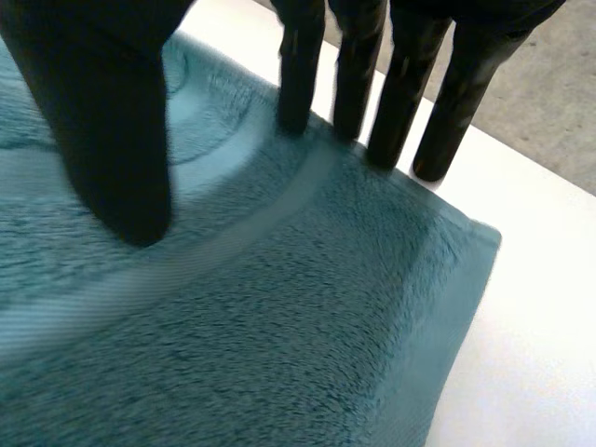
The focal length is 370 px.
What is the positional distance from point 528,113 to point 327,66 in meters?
0.262

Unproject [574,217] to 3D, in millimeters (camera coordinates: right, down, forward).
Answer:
(310, -3, 403)

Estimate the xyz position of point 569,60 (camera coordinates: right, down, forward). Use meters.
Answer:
(0.318, -0.186, 0.421)

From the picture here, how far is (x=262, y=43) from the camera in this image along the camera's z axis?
0.435 metres

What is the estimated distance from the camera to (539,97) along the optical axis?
44.9 cm

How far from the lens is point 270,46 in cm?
44.0

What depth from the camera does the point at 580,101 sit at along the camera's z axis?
43.3cm

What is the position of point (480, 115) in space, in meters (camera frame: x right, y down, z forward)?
(0.247, -0.140, 0.484)

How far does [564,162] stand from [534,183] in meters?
0.079

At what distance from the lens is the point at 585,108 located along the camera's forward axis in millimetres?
434

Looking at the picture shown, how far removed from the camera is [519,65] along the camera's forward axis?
1.455 ft

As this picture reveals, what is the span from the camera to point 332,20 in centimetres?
51.4

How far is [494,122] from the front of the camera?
0.481 metres

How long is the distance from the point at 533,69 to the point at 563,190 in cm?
15.2

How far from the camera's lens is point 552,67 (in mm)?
430
